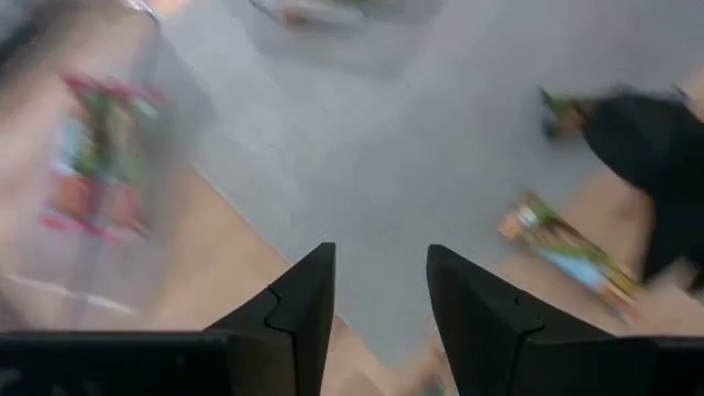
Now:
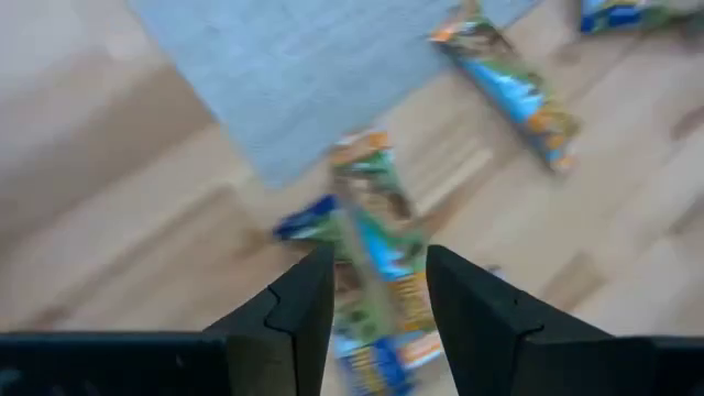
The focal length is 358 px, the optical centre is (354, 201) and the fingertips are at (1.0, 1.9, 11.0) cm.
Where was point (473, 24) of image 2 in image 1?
[537, 220]
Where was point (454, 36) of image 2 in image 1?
[523, 232]
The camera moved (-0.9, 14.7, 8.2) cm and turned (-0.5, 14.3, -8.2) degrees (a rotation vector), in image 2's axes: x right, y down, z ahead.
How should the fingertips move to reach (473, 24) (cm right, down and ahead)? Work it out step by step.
Same point in image 1: (537, 220)
Lens distortion: small
Without the rotation = (537, 220) rotated by (0.5, -14.3, 8.2) degrees = (432, 233)
Disparity in y = 233 - 24 = 209 px
Pixels from centre = 233 - 201 = 32 px
Depth = (focal length * move down - pixels from centre * move ahead) / disparity = (358 * 14.7 - 32 * 8.2) / 209 = (5262.6 - 262.4) / 209 = 5000.2 / 209 = 23.9 cm
Right of the camera = (x - centre x) * depth / focal length = (473 - 354) * 23.9 / 358 = 7.9 cm
Down from the camera = (y - centre y) * depth / focal length = (24 - 201) * 23.9 / 358 = -11.8 cm
Offset = (right, down, depth) - fingertips = (7.9, -11.8, 23.9) - (1.0, 1.9, 11.0) = (6.9, -13.7, 12.9) cm
Would closing now pinch that exact spot? no
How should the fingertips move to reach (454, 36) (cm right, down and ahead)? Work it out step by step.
Same point in image 1: (523, 232)
Lens distortion: small
Without the rotation = (523, 232) rotated by (0.5, -14.3, 8.2) degrees = (418, 242)
Disparity in y = 242 - 36 = 206 px
Pixels from centre = 242 - 201 = 41 px
Depth = (focal length * move down - pixels from centre * move ahead) / disparity = (358 * 14.7 - 41 * 8.2) / 206 = (5262.6 - 336.2) / 206 = 4926.4 / 206 = 23.9 cm
Right of the camera ~ 6.8 cm
Down from the camera ~ -11.1 cm
Offset = (right, down, depth) - fingertips = (6.8, -11.1, 23.9) - (1.0, 1.9, 11.0) = (5.8, -13.0, 12.9) cm
Would closing now pinch that exact spot? no
